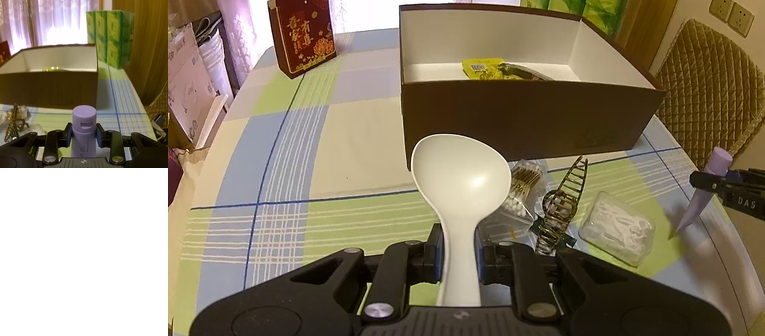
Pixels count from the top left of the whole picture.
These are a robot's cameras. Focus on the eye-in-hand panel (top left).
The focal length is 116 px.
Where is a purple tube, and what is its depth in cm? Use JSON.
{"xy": [84, 130], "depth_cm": 11.0}
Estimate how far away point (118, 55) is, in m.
0.462
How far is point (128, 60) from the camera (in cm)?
49.9
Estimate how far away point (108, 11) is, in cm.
37.7
